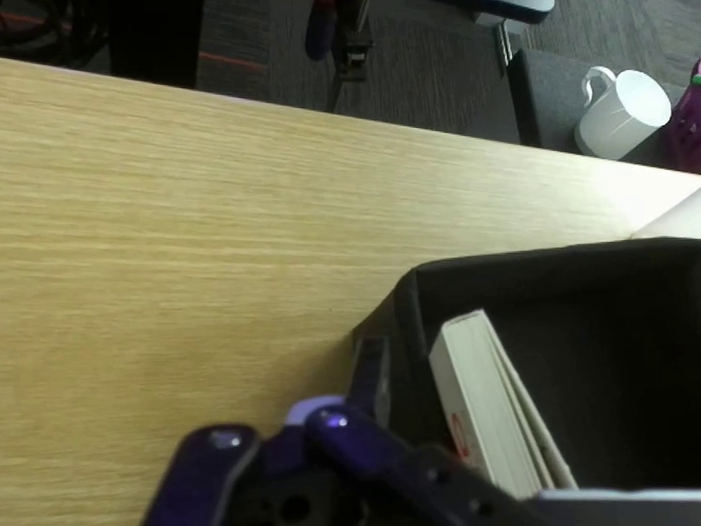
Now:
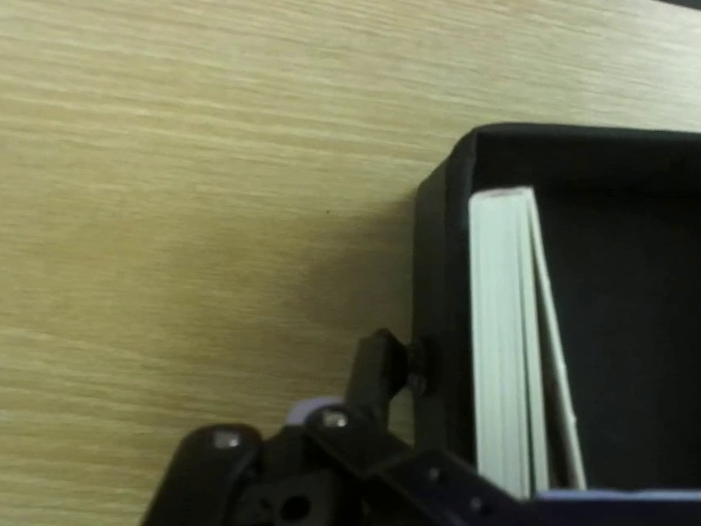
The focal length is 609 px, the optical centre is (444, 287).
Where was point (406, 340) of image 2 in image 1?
hidden
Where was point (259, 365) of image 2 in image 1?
hidden
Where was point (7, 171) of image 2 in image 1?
out of view
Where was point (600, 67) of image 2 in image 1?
[468, 187]
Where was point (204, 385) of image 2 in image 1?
hidden
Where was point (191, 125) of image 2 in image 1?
[149, 253]
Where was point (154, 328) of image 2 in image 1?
[131, 436]
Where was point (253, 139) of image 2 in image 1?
[206, 260]
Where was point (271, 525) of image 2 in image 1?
on the gripper
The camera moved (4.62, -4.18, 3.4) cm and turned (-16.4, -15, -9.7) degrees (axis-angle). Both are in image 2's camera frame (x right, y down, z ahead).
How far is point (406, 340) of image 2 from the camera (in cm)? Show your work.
In image 1: hidden, so can't triangulate
Estimated depth ≈ 22.5 cm
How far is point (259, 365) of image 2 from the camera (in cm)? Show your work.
In image 1: hidden, so can't triangulate
Estimated depth ≈ 21.3 cm
